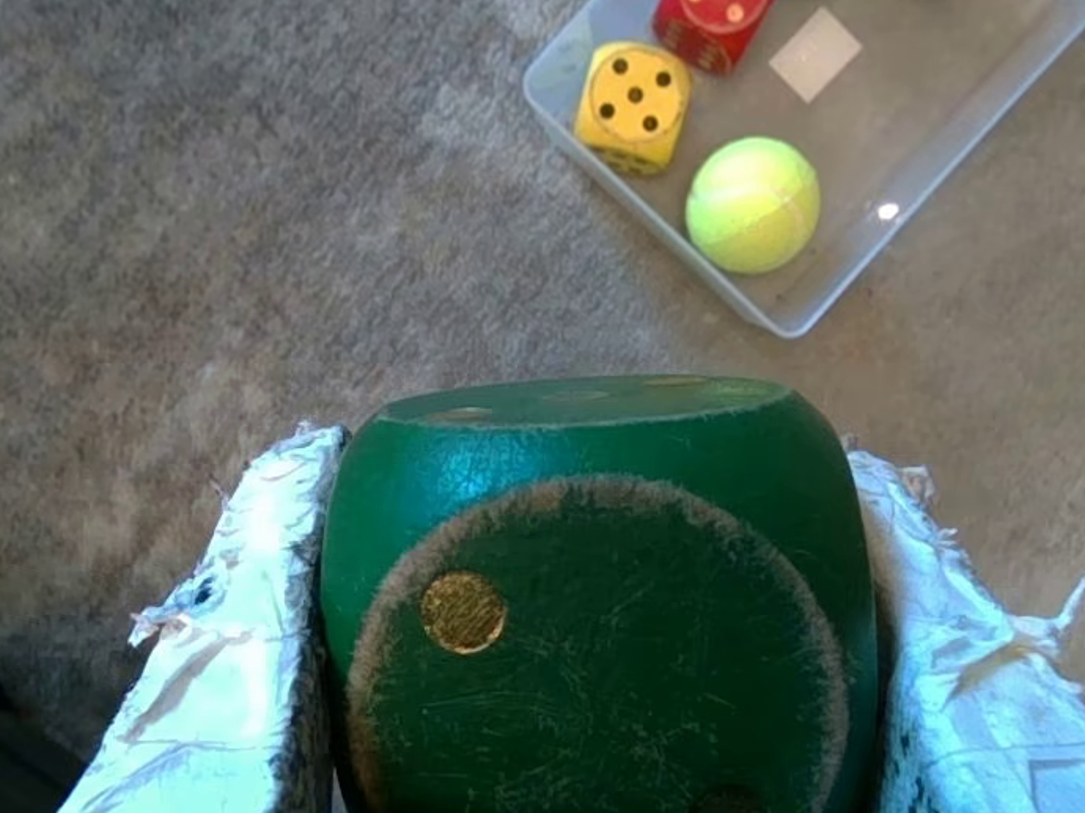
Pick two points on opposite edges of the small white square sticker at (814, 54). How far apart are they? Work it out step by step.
Real size ≈ 4.1 cm
Edge pixels: (786, 83), (843, 26)
Size in the image = sqrt((843 - 786)^2 + (83 - 26)^2) = 81 px
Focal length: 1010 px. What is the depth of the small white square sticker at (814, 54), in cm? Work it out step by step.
Depth = focal length * real size / size in the image = 1010 * 4.1 / 81 = 51.1 cm
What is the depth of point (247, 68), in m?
0.540
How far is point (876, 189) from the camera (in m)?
0.532
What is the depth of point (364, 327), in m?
0.553
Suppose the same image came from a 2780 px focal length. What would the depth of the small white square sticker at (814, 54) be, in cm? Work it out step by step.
Depth = focal length * real size / size in the image = 2780 * 4.1 / 81 = 140.7 cm
